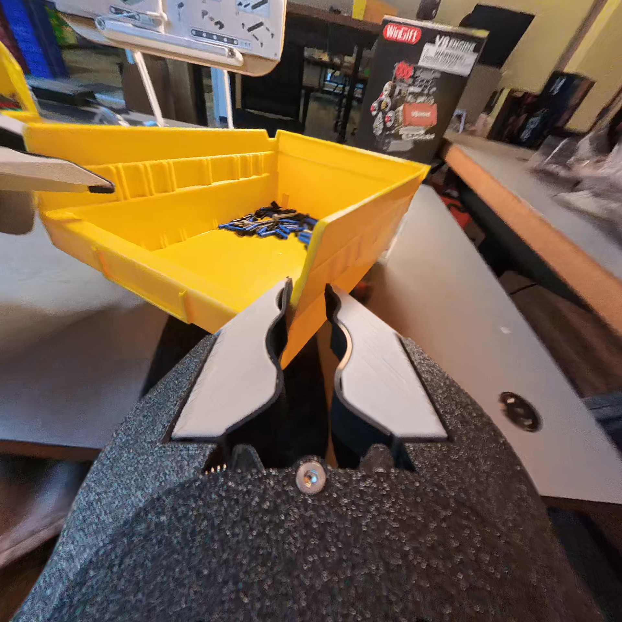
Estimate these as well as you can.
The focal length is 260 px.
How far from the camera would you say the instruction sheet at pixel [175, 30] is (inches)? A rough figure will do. It's roughly 16 inches from the lens.
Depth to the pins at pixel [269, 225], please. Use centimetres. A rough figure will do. Estimated at 33 centimetres.
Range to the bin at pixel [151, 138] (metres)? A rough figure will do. I'd say 0.23 metres.
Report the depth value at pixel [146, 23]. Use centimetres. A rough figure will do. I'd say 40 centimetres.
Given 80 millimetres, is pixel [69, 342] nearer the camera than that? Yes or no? No
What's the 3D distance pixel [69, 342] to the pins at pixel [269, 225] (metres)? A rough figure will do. My estimate is 0.23 metres.
